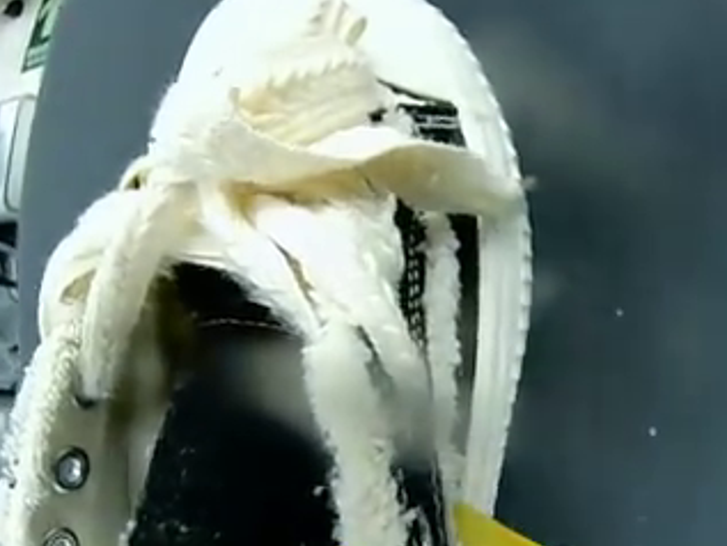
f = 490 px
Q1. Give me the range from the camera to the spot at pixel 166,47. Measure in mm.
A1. 185 mm

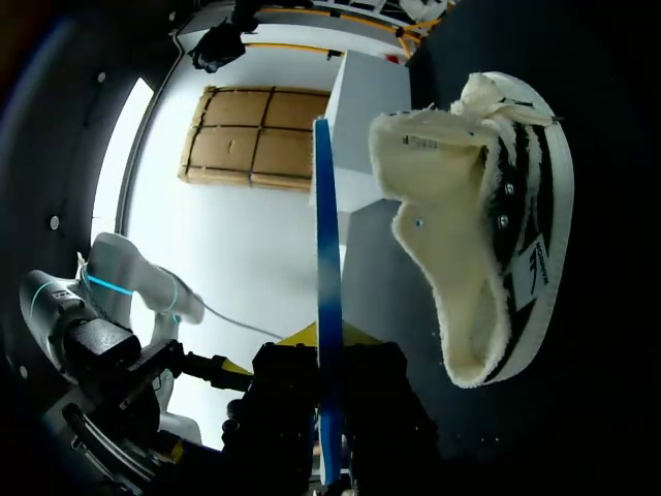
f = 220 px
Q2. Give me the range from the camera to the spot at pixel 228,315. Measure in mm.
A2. 1470 mm

